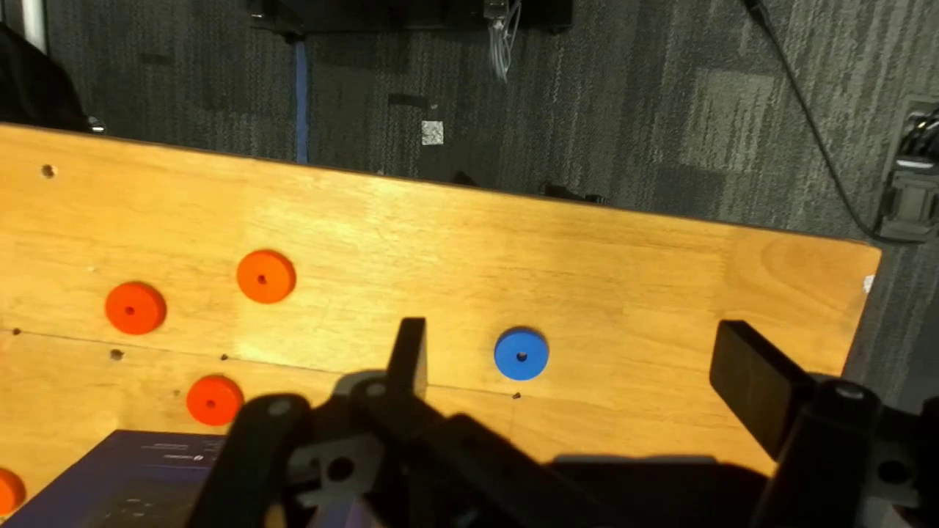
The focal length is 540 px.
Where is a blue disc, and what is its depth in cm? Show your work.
Pixel: (519, 345)
Edges: (494, 354), (547, 354)
Apparent size = 547 - 494 = 53 px
Actual size ≈ 3.7 cm
Distance from the camera = focal length · actual size / apparent size = 540 · 3.7 / 53 = 37.7 cm
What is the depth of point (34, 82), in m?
1.091
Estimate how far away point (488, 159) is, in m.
1.213
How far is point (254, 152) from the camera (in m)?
1.211
